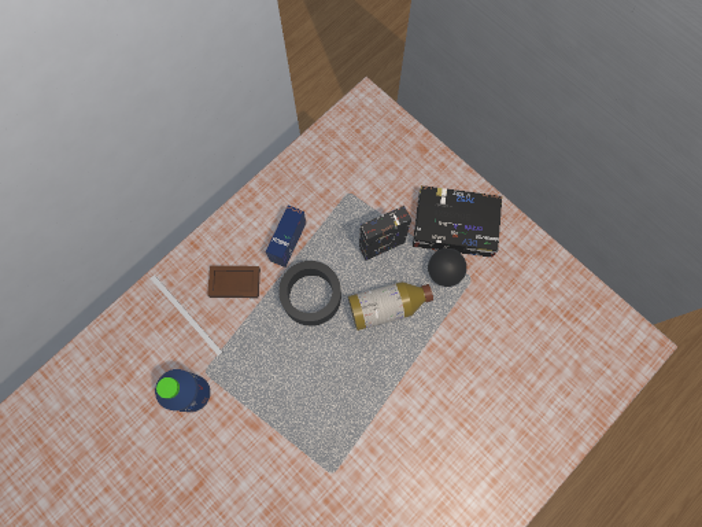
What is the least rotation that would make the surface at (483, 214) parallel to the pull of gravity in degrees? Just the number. 90
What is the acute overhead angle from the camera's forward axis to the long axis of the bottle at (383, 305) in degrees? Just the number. 75
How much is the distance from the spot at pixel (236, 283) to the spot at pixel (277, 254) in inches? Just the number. 4.0
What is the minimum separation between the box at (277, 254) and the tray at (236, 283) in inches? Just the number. 0.8
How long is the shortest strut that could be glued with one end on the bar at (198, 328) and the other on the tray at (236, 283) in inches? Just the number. 1.7
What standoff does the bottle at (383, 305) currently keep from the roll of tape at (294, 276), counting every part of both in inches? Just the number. 0.5
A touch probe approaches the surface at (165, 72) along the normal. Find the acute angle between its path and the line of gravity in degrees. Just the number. 90
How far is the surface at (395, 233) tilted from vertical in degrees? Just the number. 1
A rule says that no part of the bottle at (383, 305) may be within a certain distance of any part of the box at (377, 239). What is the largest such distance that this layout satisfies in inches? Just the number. 2.4
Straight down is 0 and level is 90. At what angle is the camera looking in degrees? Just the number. 15
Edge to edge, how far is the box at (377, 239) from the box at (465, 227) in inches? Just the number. 0.6
